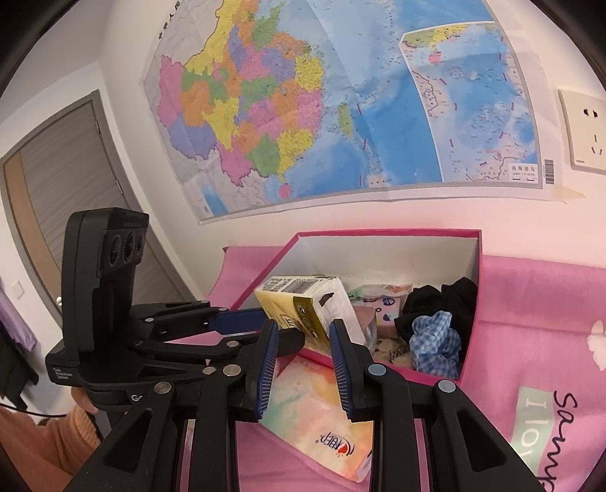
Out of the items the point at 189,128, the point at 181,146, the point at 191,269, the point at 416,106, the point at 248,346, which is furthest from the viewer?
the point at 191,269

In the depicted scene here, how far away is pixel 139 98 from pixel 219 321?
98.8 cm

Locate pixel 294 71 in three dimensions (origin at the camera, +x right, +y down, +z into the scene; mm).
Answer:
(-16, -275, 244)

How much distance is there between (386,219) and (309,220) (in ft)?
0.50

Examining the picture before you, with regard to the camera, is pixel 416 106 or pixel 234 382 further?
pixel 416 106

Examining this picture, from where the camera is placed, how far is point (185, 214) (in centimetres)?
83.8

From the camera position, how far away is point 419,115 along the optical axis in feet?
0.65

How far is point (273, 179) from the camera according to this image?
41.5cm

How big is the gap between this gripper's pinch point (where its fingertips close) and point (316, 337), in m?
0.01

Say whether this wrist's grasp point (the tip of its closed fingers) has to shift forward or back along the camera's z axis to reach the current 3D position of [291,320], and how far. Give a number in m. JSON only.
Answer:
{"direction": "forward", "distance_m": 0.019}

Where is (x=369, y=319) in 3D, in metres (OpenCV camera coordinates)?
(0.062, 0.052, 0.215)

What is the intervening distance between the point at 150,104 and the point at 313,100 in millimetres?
697

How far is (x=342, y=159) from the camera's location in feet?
0.99

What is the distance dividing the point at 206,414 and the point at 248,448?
0.23 meters

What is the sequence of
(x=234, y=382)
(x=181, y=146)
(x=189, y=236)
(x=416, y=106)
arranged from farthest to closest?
(x=189, y=236) > (x=181, y=146) > (x=416, y=106) > (x=234, y=382)

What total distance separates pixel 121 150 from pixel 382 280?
63.05 inches

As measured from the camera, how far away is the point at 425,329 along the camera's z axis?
162mm

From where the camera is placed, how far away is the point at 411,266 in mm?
294

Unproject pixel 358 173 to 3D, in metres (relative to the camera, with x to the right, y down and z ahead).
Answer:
(0.074, -0.129, 0.302)

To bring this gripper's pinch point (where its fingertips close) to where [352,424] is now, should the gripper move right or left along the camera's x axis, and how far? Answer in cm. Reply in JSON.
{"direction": "right", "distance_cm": 3.6}

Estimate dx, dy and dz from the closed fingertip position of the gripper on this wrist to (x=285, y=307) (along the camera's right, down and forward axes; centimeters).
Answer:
(-1.4, -1.0, 1.3)

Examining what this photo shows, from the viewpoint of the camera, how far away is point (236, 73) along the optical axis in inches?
11.52

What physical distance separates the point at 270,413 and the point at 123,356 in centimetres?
14.9

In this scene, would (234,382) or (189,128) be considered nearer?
(234,382)

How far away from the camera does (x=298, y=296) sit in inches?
4.90

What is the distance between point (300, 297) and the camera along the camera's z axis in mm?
124
